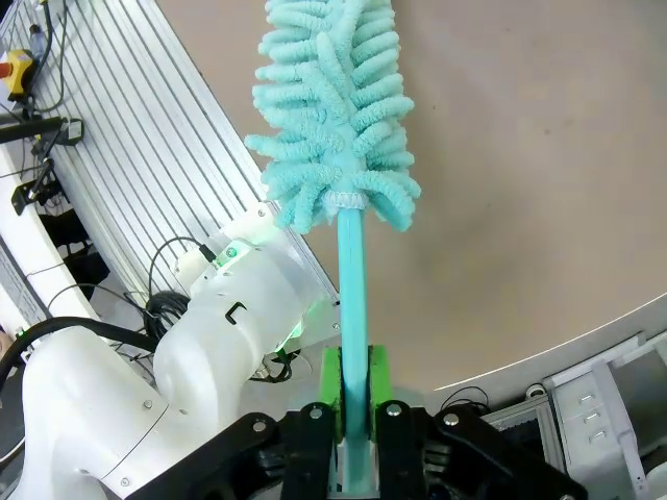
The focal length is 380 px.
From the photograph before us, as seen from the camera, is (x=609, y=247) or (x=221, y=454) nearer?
(x=221, y=454)

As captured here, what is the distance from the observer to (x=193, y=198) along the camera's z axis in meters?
0.573

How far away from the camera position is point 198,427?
31.5 cm

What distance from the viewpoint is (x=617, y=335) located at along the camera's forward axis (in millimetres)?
1199

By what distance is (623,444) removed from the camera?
862 mm

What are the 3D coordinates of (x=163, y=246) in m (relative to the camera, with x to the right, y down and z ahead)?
(-0.303, -0.023, 0.627)

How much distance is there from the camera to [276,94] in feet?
0.437

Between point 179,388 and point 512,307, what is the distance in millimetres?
354

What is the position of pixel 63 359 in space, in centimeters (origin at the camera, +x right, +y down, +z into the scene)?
(-23.7, 8.8, 26.2)

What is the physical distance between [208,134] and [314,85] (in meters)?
0.453

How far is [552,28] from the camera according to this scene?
0.246 meters

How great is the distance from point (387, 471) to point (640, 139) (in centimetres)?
36.9

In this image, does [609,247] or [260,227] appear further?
[260,227]

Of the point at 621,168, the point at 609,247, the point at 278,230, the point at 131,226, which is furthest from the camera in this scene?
the point at 131,226

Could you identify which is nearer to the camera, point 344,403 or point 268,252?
point 344,403

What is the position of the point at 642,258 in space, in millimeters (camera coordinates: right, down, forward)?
(323, 0, 298)

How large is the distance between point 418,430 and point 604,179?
0.322m

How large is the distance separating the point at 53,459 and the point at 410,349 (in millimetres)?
383

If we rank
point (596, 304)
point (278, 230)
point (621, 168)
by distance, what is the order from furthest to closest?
point (278, 230) → point (596, 304) → point (621, 168)

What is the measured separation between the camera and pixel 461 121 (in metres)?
0.306

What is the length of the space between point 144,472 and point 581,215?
45.8 cm

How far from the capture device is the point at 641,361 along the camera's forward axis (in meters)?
1.196

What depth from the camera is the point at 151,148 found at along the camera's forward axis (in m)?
0.560
